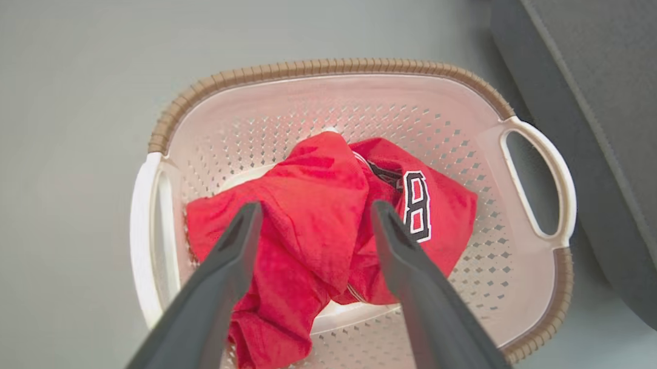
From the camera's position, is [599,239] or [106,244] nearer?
[106,244]

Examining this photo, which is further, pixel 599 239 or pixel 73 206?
pixel 599 239

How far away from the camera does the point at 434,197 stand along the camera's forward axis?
247mm

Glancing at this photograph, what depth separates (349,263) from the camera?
0.754 ft

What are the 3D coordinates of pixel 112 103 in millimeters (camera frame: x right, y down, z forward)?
(-258, -97, 346)

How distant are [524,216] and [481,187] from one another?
4.7 cm

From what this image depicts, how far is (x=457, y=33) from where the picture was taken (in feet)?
1.686

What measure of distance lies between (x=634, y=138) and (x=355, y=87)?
0.974ft

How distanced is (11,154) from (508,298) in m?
0.517

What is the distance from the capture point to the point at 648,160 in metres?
0.283

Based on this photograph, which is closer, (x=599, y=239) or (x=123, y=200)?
(x=123, y=200)

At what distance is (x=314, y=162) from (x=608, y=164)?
12.87 inches

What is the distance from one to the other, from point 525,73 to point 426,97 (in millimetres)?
252

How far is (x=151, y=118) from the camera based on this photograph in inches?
13.76

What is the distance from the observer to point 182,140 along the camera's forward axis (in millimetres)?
205

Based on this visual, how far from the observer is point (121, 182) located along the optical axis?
32.2 centimetres

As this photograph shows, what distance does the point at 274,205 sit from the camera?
0.214 metres

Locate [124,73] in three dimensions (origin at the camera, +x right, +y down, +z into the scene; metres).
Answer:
(-0.254, -0.139, 0.360)

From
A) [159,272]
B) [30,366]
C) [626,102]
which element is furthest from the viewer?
[626,102]

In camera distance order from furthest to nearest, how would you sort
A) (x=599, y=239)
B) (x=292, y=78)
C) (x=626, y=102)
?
(x=599, y=239)
(x=626, y=102)
(x=292, y=78)

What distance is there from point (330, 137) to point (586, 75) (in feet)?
0.982

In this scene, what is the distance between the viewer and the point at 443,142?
0.988 feet

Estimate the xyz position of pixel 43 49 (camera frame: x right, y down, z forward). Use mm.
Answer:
(-352, -168, 347)
